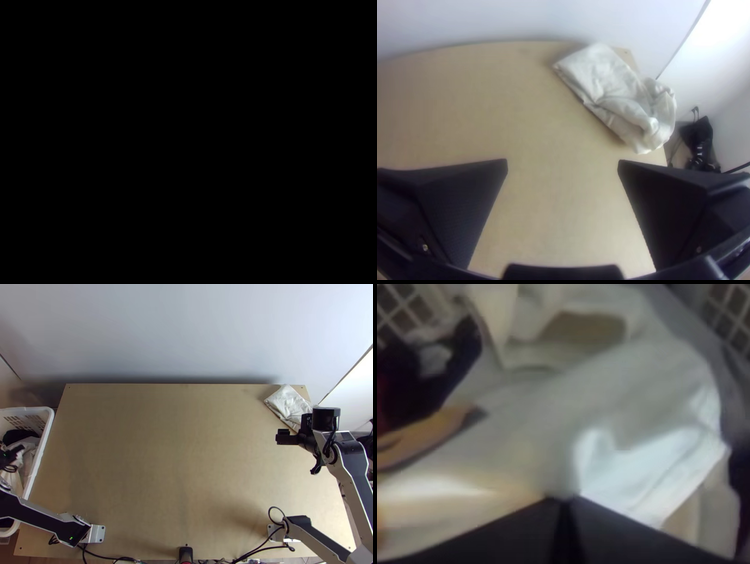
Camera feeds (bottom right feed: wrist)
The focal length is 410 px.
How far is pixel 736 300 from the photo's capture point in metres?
0.33

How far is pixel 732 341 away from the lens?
360 millimetres

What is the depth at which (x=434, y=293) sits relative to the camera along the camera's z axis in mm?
368

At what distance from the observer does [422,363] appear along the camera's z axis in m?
0.36

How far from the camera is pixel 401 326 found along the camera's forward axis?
0.37m

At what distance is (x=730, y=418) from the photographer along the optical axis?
0.915ft

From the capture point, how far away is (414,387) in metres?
0.35

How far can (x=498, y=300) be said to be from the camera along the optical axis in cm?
23.2
